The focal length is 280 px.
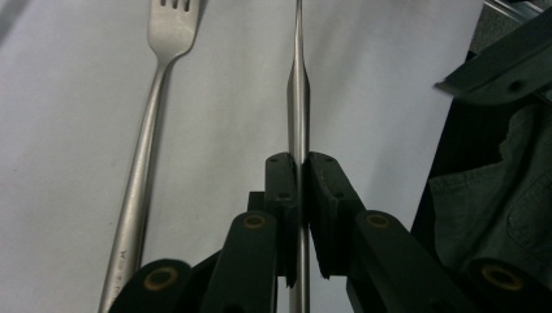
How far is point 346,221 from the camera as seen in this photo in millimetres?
72

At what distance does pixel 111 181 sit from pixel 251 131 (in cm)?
7.2

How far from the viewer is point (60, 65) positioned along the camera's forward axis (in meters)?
0.134

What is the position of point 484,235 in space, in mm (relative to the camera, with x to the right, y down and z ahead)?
(160, 60, 214)

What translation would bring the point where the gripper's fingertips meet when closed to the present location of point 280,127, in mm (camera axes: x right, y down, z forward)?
(-7, -23, 36)

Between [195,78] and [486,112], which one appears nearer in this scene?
[195,78]

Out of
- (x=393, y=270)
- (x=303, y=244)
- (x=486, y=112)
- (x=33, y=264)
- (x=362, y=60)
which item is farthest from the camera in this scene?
(x=486, y=112)

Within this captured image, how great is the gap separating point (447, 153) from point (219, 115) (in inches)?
6.86

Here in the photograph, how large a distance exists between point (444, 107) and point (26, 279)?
23.2 centimetres

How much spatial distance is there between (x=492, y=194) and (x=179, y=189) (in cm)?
22.5

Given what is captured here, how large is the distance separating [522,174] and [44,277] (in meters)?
0.304

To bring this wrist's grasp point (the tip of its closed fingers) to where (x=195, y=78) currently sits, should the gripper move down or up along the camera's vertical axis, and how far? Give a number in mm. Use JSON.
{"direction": "up", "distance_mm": 47}

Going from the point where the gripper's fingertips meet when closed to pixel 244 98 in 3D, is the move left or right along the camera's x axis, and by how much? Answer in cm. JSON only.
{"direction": "left", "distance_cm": 2.6}

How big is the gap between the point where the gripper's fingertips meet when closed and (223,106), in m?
0.059

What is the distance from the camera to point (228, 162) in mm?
144

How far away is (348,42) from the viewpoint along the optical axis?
162 millimetres

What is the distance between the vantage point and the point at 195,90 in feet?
0.473

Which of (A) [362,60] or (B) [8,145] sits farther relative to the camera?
(A) [362,60]

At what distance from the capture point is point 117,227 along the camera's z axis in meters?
0.132

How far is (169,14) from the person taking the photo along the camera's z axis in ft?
0.477

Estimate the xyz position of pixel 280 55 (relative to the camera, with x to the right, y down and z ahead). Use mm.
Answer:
(2, -55, 154)

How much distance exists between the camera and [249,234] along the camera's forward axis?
0.061 meters

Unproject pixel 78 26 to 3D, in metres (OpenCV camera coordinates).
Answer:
(-0.097, -0.064, 0.137)

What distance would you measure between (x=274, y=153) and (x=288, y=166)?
6.2 cm

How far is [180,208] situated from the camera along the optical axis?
0.451 feet

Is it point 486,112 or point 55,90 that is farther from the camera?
point 486,112

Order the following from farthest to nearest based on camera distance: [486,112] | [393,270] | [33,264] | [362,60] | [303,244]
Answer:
1. [486,112]
2. [362,60]
3. [33,264]
4. [303,244]
5. [393,270]
